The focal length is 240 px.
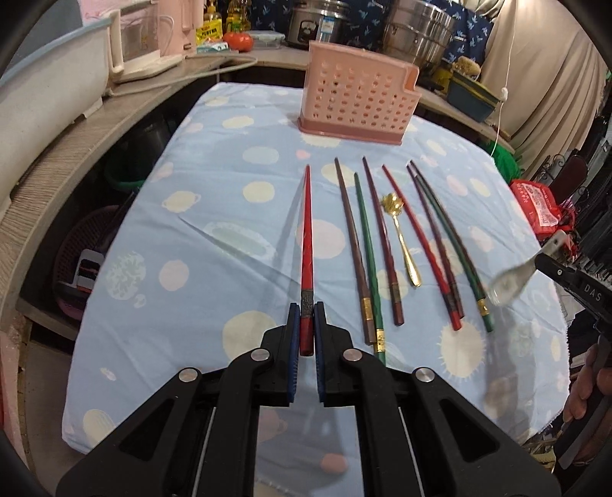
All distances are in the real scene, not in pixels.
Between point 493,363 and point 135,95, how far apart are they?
0.652 m

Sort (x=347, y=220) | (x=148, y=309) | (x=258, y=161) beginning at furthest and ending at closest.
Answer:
(x=258, y=161)
(x=347, y=220)
(x=148, y=309)

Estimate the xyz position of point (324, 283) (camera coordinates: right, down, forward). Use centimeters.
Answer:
(1.6, 3.0, 20.2)

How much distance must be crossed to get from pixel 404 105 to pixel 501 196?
284 mm

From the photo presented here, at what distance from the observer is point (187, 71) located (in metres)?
0.350

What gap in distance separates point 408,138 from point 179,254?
1.433 feet

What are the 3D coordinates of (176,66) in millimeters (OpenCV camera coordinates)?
(-319, -448, 381)

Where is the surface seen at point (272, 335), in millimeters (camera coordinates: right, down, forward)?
(-14, 36, 91)

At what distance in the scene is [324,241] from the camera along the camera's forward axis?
0.745 feet

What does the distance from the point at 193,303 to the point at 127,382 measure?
0.309ft

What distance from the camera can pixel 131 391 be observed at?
0.120 m

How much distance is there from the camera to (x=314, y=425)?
135 mm

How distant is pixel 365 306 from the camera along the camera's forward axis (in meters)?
0.192

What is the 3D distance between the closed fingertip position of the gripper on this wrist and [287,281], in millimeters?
69

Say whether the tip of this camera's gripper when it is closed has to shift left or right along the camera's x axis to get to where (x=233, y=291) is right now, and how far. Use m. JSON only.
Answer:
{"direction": "left", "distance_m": 0.060}

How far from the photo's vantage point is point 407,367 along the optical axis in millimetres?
168

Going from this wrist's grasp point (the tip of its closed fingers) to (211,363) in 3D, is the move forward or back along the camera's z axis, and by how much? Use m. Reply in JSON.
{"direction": "forward", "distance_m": 0.019}

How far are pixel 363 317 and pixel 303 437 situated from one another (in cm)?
11.1

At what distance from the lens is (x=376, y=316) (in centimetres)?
18.7

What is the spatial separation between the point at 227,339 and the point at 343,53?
0.351 meters

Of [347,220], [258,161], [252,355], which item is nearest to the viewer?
[252,355]

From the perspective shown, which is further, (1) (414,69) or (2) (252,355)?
(1) (414,69)

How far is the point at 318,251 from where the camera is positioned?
8.65 inches

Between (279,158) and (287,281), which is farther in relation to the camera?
(279,158)

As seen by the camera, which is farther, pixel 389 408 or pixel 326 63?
pixel 326 63

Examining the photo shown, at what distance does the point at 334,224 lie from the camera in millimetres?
241

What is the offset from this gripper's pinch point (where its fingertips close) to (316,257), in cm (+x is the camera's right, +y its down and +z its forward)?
(0.9, -2.6, 8.5)
